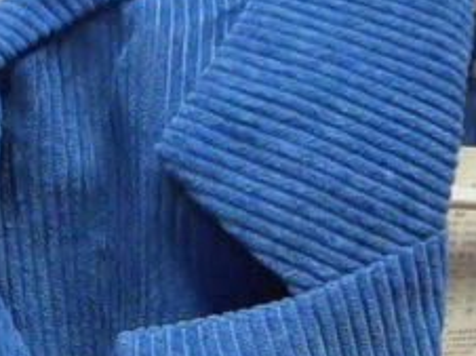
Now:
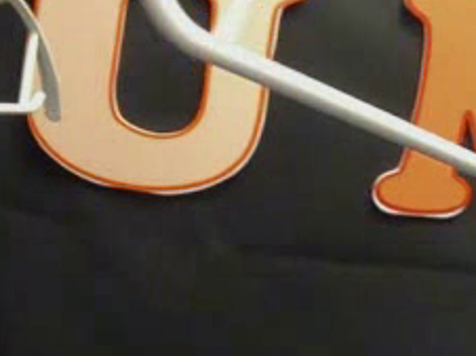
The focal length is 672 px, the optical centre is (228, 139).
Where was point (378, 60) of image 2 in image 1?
hidden
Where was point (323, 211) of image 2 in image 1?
hidden
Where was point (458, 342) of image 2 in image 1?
out of view
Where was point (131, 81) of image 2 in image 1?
hidden
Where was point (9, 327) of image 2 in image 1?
out of view
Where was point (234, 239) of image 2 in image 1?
hidden
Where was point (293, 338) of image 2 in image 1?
out of view
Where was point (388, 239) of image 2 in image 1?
hidden
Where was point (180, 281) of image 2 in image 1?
hidden
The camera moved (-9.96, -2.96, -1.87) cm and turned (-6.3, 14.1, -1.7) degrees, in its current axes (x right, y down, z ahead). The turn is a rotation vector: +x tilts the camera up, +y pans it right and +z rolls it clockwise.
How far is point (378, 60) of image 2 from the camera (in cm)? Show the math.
Same point in image 1: hidden, so can't triangulate
Estimated depth ≈ 73.4 cm
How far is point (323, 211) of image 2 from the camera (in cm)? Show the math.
Same point in image 1: hidden, so can't triangulate
Estimated depth ≈ 76.0 cm
